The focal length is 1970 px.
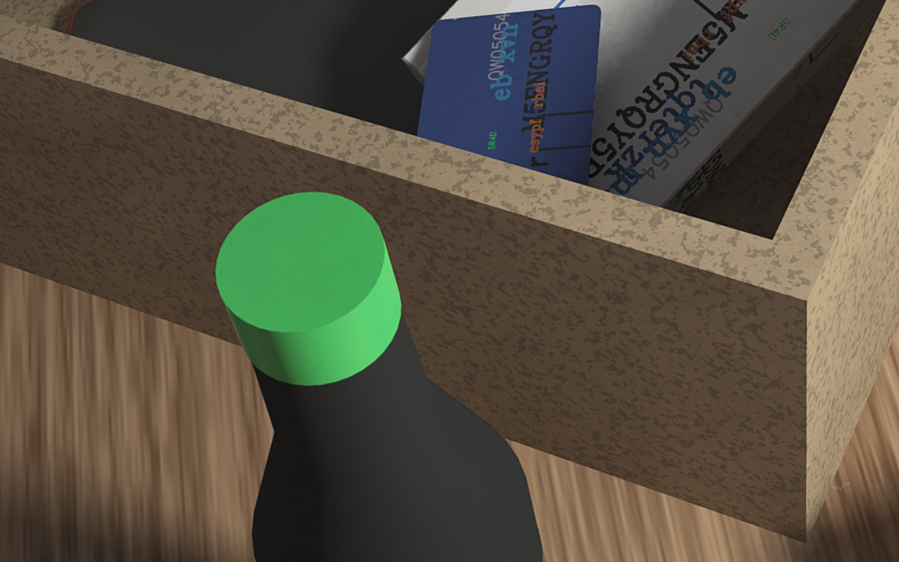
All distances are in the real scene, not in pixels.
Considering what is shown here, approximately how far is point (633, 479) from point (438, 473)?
0.637 ft

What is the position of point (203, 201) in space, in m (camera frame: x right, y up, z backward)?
(-0.069, 0.022, -0.552)

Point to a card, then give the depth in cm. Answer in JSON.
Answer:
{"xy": [516, 88], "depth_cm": 59.7}

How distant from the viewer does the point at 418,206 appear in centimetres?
50.1

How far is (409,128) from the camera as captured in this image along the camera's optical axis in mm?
646

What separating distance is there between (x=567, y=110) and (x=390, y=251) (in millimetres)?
90

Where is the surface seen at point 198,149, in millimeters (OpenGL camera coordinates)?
(-68, 35, -529)

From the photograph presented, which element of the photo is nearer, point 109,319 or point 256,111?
point 256,111

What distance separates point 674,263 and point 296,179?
0.109 metres

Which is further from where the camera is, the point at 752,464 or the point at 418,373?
the point at 752,464

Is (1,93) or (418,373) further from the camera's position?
(1,93)

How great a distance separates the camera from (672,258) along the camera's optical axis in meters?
0.467

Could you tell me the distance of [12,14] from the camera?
2.348ft

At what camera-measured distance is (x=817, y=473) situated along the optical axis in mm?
535

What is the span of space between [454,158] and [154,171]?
0.100 meters

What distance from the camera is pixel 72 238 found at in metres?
0.612

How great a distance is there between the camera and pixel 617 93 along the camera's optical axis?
603 mm

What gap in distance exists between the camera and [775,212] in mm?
615
